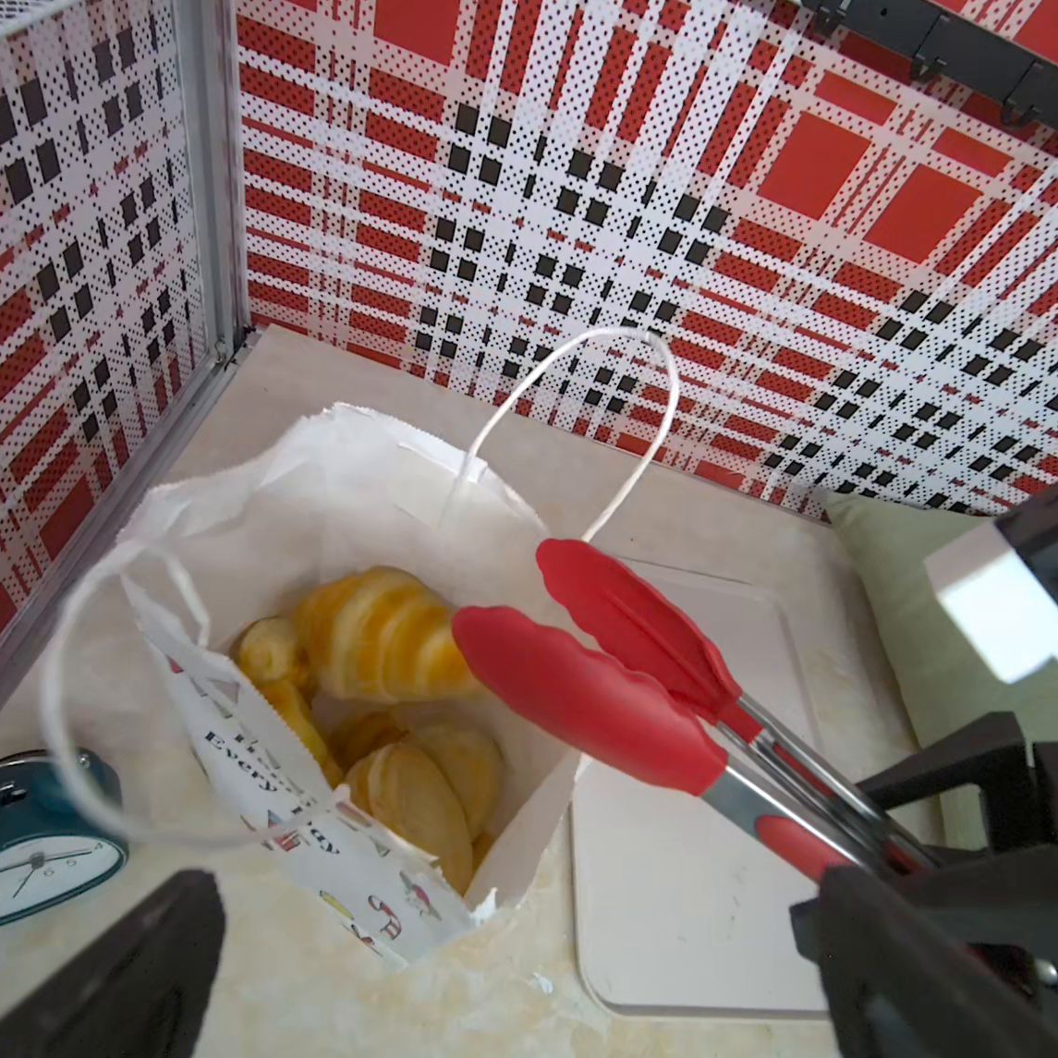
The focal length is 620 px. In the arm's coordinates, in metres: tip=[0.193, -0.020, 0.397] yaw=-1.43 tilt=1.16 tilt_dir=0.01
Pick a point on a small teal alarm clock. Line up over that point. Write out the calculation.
Small teal alarm clock: pixel (21, 856)
Going straight down, the gripper lands at: (329, 1030)
Offset right in the picture ≈ -0.180 m
Offset up in the picture ≈ 0.067 m
Picture right, in the arm's axes = (cos(yaw), sin(yaw)) = (cos(-1.43), sin(-1.43)) = (0.140, -0.990)
Picture up, in the arm's axes = (-sin(yaw), cos(yaw)) = (0.990, 0.140)
Move = offset right × picture right + offset up × picture up = -0.180 × (0.140, -0.990) + 0.067 × (0.990, 0.140) = (0.041, 0.188) m
New position = tip + move = (0.193, -0.020) + (0.041, 0.188) = (0.234, 0.168) m
Length of the move = √(0.041² + 0.188²) = 0.192 m
Lined up already (within 0.02 m)? 0.192 ≥ 0.02, so no
